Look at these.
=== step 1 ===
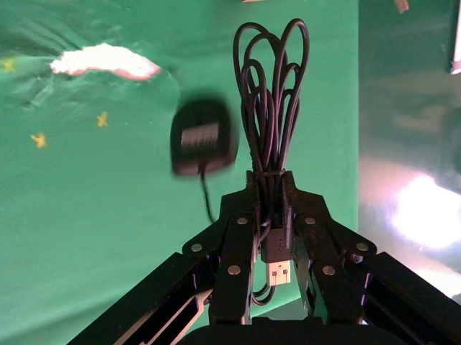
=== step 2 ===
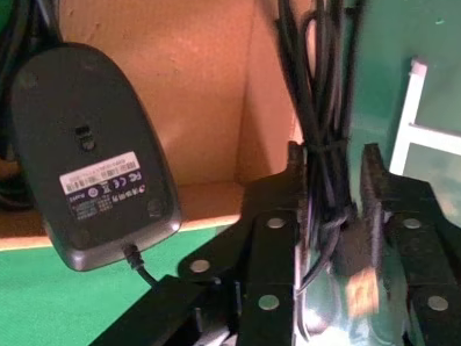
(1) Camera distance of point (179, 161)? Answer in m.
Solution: 0.330m
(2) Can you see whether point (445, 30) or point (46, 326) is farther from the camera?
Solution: Point (445, 30)
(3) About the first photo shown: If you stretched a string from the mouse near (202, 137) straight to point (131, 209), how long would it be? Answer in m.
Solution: 0.122m
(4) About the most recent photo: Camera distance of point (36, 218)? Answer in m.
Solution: 0.251m
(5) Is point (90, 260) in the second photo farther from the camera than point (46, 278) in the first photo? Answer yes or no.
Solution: No
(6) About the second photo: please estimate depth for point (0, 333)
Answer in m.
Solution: 0.300m
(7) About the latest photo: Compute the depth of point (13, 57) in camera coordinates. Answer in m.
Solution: 0.244m
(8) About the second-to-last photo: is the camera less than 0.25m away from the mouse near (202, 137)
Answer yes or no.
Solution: No
